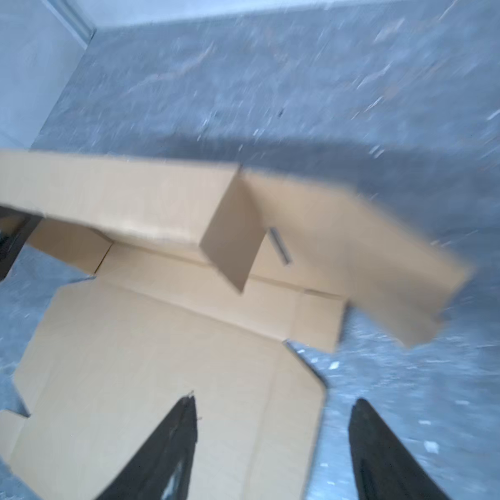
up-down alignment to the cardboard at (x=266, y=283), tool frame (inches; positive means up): -3
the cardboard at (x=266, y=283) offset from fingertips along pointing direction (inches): 7
